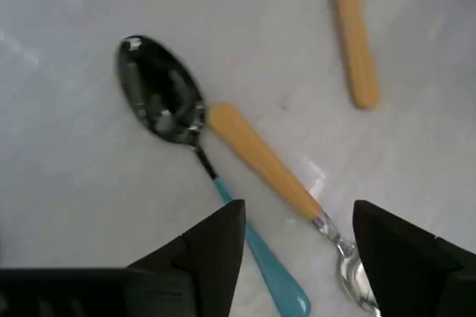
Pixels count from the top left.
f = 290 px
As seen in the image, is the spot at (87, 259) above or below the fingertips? Below.
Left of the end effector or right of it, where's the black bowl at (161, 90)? Left.
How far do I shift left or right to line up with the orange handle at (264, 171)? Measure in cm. Left by 1.6 cm.
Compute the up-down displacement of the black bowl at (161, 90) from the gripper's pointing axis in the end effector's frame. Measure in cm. Up by 3.6 cm.
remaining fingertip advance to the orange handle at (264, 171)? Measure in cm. 8.2 cm.
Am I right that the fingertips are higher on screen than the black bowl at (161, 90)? No.
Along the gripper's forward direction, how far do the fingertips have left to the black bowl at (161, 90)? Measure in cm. 7.7 cm.
